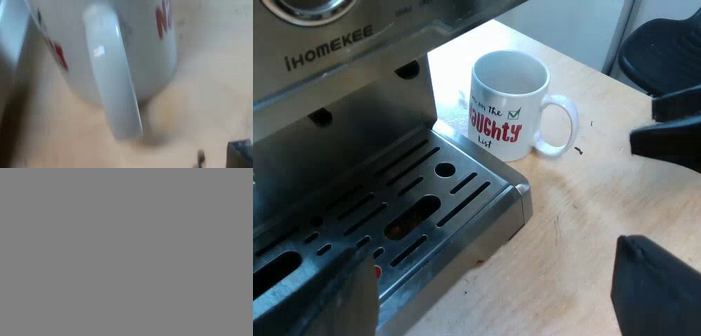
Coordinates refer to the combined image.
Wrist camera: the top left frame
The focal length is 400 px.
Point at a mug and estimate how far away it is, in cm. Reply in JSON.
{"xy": [101, 4], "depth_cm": 19.5}
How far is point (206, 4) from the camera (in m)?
0.300
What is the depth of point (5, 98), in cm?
25.9
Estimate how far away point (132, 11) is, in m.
0.205
